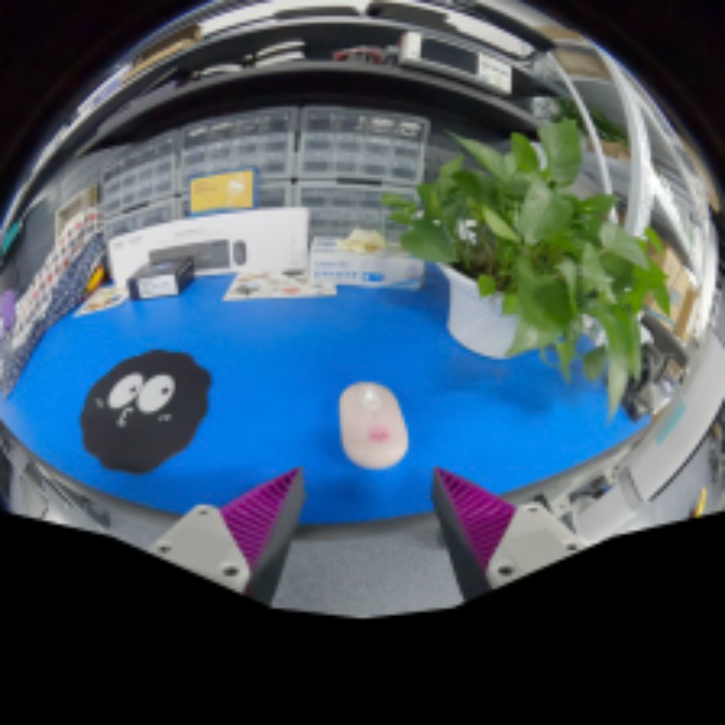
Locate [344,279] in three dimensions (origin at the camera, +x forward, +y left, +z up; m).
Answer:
(0.532, 0.036, 0.158)

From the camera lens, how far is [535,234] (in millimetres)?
188

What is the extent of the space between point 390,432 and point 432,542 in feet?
3.121

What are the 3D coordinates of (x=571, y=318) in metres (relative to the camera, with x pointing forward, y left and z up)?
(0.189, -0.175, 0.036)

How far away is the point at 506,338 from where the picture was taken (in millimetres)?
361

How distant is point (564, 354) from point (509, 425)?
10.6 cm

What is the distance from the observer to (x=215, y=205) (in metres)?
0.458

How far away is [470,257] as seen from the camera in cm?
42.2

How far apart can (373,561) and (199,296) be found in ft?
3.259

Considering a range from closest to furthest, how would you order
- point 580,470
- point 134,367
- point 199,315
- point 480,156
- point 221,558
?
1. point 221,558
2. point 480,156
3. point 580,470
4. point 134,367
5. point 199,315

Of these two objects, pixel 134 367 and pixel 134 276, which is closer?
pixel 134 367

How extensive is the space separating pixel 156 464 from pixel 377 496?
0.211 m

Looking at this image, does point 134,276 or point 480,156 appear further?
point 134,276

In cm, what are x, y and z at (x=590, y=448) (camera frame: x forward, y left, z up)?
(26.1, -29.5, -11.2)

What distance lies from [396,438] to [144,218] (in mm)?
764

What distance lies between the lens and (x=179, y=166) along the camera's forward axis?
1.386 feet

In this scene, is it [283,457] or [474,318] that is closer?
[283,457]

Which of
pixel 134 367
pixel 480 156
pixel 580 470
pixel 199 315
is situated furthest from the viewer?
pixel 199 315

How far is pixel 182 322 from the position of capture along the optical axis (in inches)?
15.73

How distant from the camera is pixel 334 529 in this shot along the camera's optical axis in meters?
0.197

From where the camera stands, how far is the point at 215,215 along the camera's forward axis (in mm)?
472

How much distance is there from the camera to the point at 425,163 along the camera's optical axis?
0.643 m

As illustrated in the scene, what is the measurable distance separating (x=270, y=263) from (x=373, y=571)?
1.021 meters
